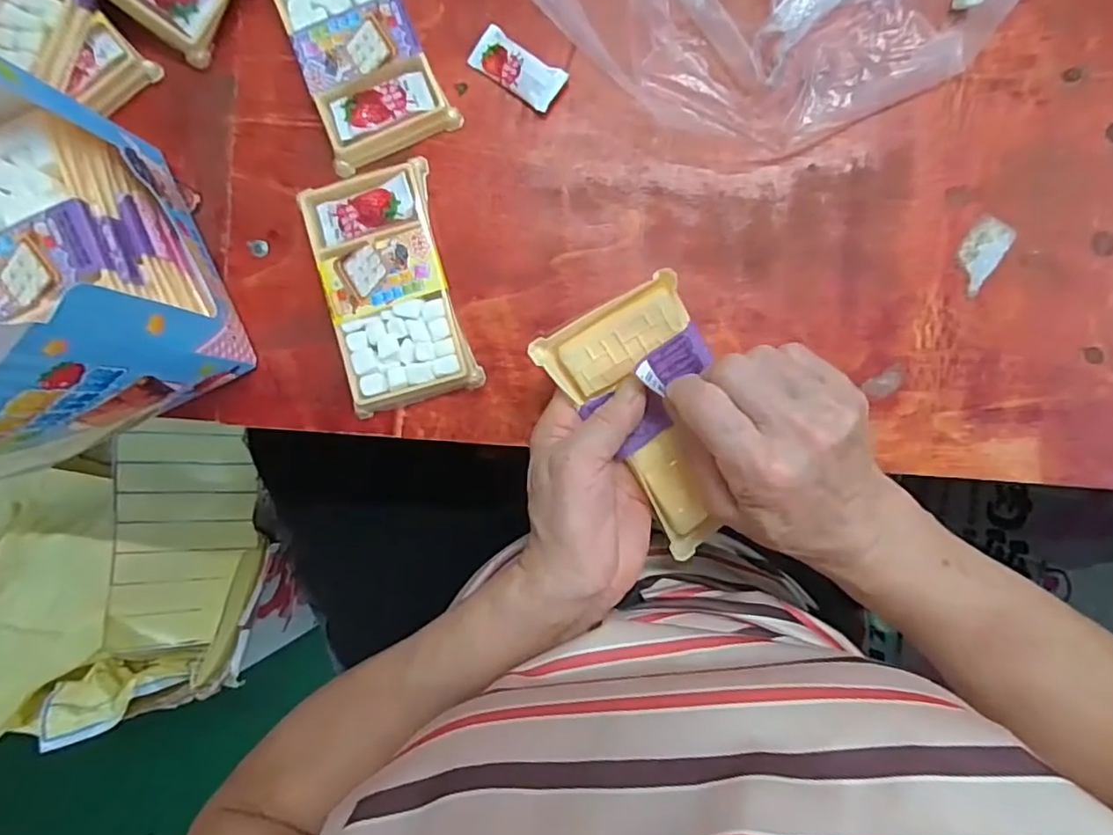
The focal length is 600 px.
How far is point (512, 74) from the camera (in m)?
0.345
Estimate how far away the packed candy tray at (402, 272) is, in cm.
35.2
